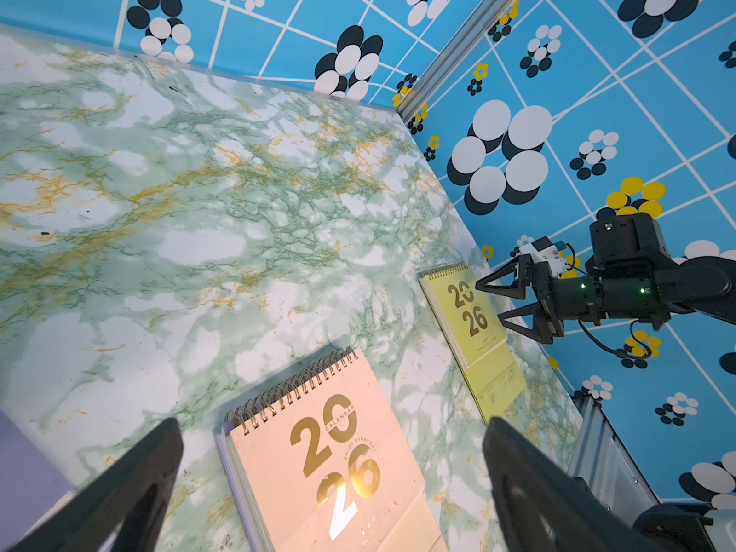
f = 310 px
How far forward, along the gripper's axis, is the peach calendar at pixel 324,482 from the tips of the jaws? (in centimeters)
Close to 8.7 centimeters.
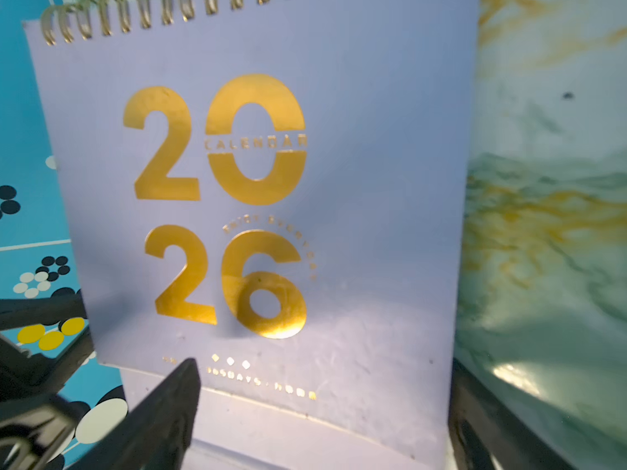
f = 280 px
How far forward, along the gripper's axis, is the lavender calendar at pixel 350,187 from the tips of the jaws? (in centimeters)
Close to 1.2 centimeters.
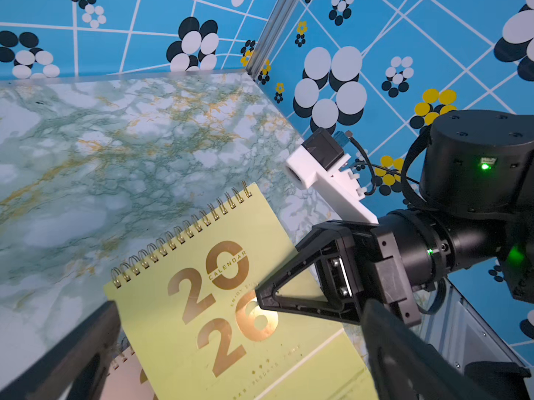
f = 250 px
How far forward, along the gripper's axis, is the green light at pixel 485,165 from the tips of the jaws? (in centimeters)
Close to 8.7 centimeters.
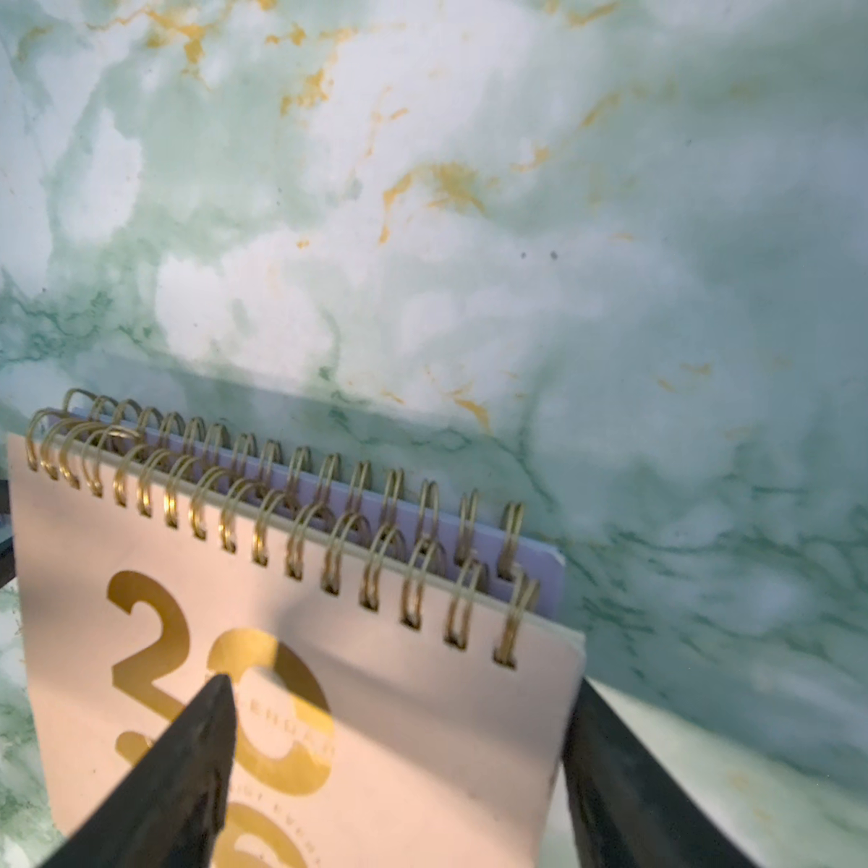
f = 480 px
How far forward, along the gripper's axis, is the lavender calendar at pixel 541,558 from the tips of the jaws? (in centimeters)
Close to 1.5 centimeters.
